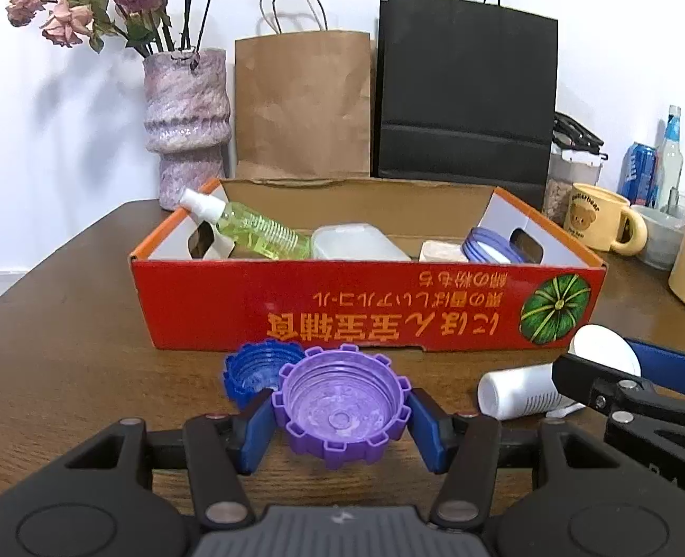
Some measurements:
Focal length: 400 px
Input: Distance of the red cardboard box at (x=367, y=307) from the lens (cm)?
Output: That's 24.6 cm.
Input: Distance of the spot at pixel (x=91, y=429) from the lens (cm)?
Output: That's 18.7 cm.
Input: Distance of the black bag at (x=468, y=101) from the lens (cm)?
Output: That's 48.7 cm.
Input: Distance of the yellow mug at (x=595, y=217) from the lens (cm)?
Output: That's 47.0 cm.
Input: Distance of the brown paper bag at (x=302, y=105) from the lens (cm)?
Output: That's 53.7 cm.
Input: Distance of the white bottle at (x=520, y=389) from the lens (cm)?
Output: That's 19.7 cm.
